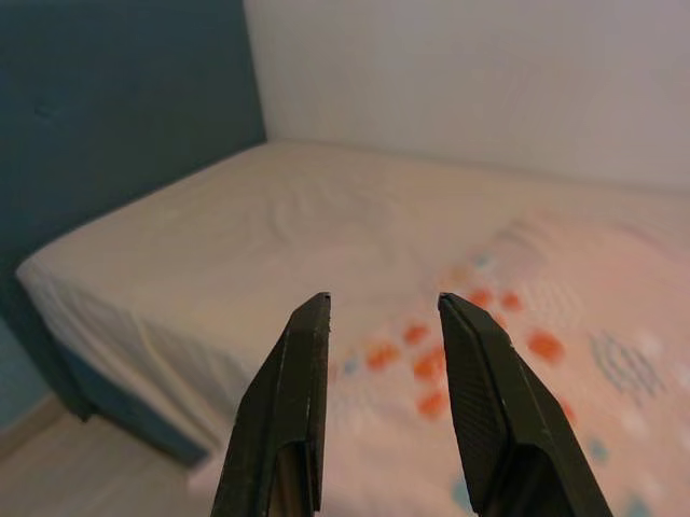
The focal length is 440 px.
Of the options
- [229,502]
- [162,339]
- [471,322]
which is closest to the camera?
[229,502]

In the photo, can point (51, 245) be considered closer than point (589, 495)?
No

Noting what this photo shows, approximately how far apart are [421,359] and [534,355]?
0.319 feet

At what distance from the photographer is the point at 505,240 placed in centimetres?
55.1

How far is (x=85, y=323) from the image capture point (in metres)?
0.781

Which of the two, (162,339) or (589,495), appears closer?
(589,495)

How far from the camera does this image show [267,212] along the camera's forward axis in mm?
955

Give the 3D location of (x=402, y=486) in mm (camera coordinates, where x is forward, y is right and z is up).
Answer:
(323, 43, -174)

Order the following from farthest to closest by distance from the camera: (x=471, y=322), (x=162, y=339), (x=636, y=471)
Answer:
(x=162, y=339)
(x=636, y=471)
(x=471, y=322)

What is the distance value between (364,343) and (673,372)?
0.884 feet

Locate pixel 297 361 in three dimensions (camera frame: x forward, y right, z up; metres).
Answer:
(0.082, -0.009, -0.020)

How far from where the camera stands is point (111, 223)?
94.0 cm

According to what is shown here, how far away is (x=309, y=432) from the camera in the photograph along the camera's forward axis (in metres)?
0.070

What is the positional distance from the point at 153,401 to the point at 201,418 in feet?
0.386

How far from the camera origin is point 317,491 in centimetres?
7.6

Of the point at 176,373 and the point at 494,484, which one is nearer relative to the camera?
the point at 494,484

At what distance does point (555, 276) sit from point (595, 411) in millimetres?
158

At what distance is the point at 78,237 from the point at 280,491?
99.2 centimetres

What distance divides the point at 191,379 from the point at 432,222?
0.529 meters

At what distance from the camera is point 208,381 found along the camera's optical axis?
634 mm

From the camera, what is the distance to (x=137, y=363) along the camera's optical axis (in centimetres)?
72.7

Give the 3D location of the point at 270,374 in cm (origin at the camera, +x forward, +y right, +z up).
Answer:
(8.1, -1.4, -2.3)

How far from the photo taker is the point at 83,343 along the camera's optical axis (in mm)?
806
